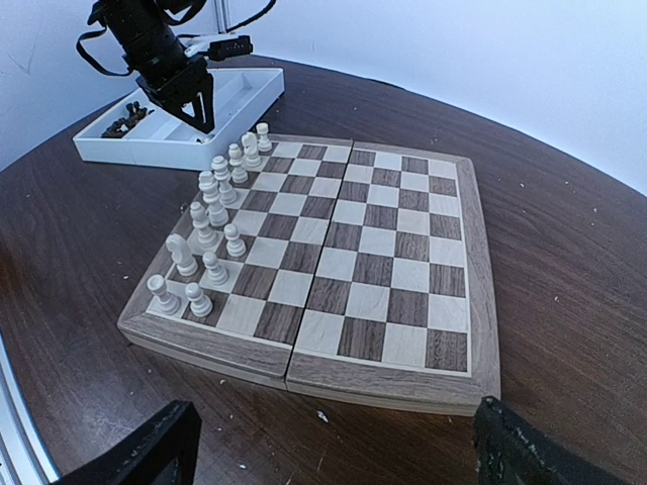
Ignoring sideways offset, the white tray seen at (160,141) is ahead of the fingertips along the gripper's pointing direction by 33.9 cm.
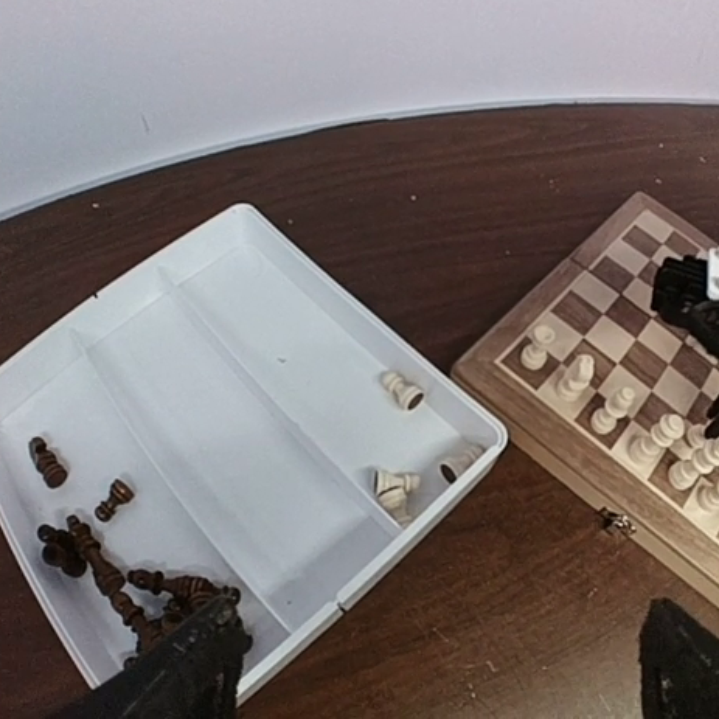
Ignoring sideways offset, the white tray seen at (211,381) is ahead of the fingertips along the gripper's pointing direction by 23.4 cm.
